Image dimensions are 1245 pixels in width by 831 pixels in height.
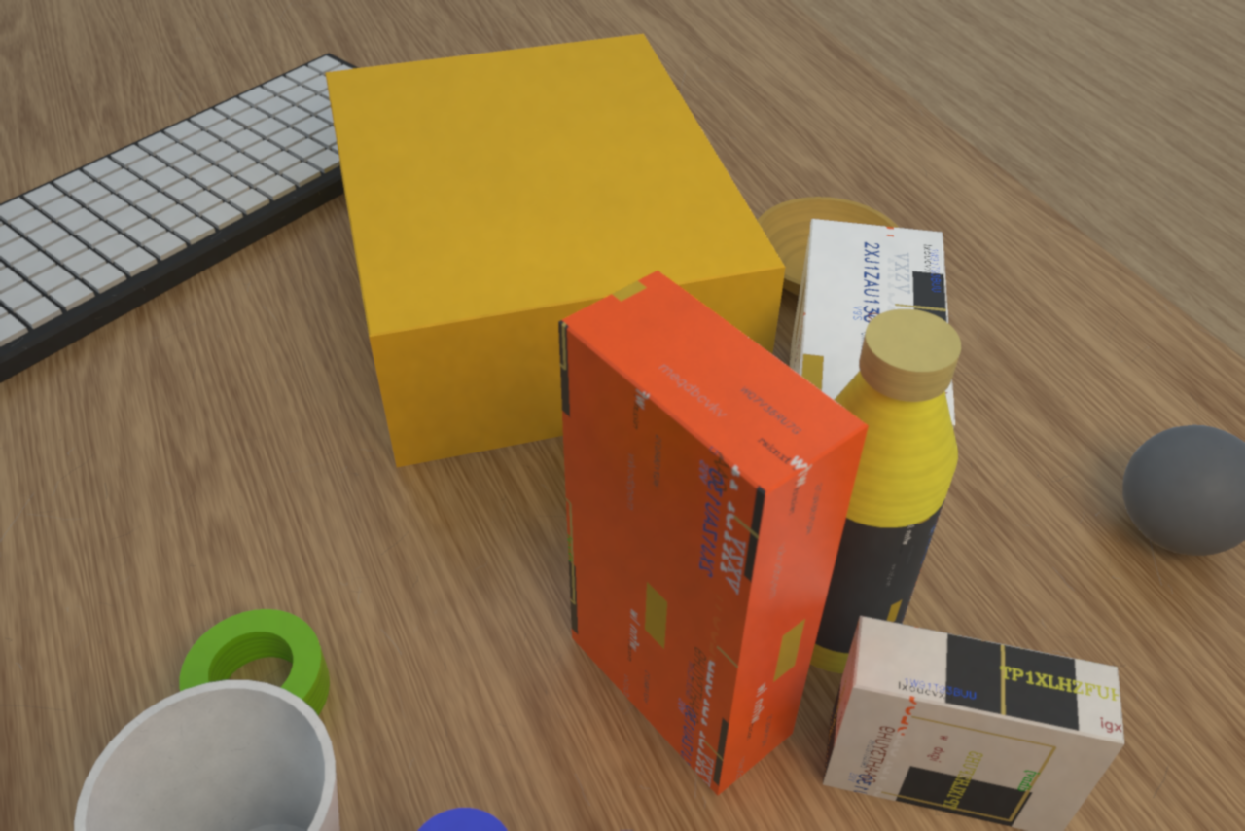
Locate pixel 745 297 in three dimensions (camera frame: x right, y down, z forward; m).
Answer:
(0.056, -0.054, 0.499)

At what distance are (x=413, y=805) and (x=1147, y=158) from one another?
2.007 m

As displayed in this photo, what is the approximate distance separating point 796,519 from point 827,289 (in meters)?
0.206

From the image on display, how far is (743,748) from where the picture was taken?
392 millimetres

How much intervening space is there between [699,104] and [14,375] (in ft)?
1.502

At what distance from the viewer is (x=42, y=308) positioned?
0.569m

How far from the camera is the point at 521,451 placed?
525 millimetres

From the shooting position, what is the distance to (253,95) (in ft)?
2.370

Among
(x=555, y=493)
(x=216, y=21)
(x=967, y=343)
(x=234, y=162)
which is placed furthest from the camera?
(x=216, y=21)

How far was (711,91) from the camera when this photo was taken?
30.12 inches

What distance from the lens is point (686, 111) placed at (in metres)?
0.584

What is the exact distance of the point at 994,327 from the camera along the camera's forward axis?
591mm

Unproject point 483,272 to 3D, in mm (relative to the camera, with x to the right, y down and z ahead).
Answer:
(-62, -64, 486)

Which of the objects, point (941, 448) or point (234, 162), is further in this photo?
point (234, 162)

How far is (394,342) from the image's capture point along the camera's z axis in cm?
46.2

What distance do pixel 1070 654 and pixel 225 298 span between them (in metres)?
0.463

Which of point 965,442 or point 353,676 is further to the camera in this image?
point 965,442

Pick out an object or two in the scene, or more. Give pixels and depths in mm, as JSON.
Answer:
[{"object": "ball", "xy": [1189, 489], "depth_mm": 450}]
